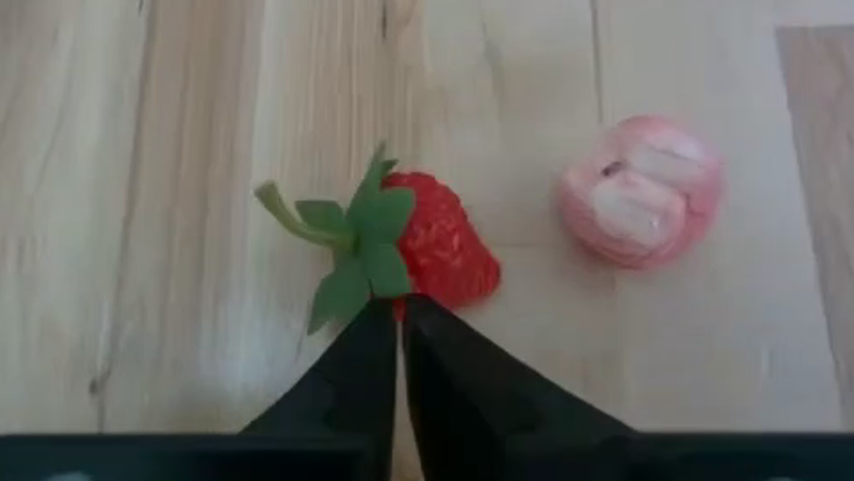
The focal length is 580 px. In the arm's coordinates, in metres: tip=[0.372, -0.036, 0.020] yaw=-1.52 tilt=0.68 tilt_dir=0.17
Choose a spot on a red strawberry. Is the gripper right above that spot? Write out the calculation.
Red strawberry: at (434, 240)
Where the gripper would land: (396, 336)
Offset right in the picture: about 0.008 m
Offset up in the picture: about 0.018 m
Picture right, in the arm's axes = (cos(yaw), sin(yaw)) = (cos(-1.52), sin(-1.52)) = (0.051, -0.999)
Picture up, in the arm's axes = (-sin(yaw), cos(yaw)) = (0.999, 0.051)
Move = offset right * picture right + offset up * picture up = 0.008 * (0.051, -0.999) + 0.018 * (0.999, 0.051) = (0.018, -0.007) m
Target = tip + move = (0.372, -0.036) + (0.018, -0.007) = (0.390, -0.043) m
Distance to move = sqrt(0.018^2 + (-0.007)^2) = 0.019 m
Lined up (within 0.02 m)? 0.019 < 0.02, so yes
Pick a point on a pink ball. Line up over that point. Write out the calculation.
Pink ball: at (638, 192)
Where the gripper would land: (396, 336)
Offset right in the picture: about 0.048 m
Offset up in the picture: about 0.024 m
Picture right, in the arm's axes = (cos(yaw), sin(yaw)) = (cos(-1.52), sin(-1.52)) = (0.051, -0.999)
Picture up, in the arm's axes = (-sin(yaw), cos(yaw)) = (0.999, 0.051)
Move = offset right * picture right + offset up * picture up = 0.048 * (0.051, -0.999) + 0.024 * (0.999, 0.051) = (0.026, -0.047) m
Target = tip + move = (0.372, -0.036) + (0.026, -0.047) = (0.398, -0.083) m
Distance to move = sqrt(0.026^2 + (-0.047)^2) = 0.054 m
Lined up before moving (within 0.02 m)? 0.054 >= 0.02, so no
